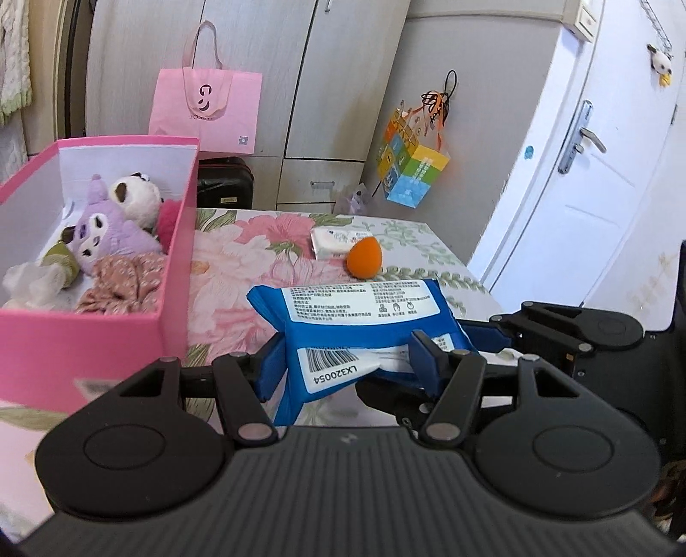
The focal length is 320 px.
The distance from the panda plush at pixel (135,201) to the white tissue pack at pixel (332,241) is 24 cm.
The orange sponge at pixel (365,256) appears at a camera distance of 36 cm.
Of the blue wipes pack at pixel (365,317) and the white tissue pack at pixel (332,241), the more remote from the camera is the white tissue pack.
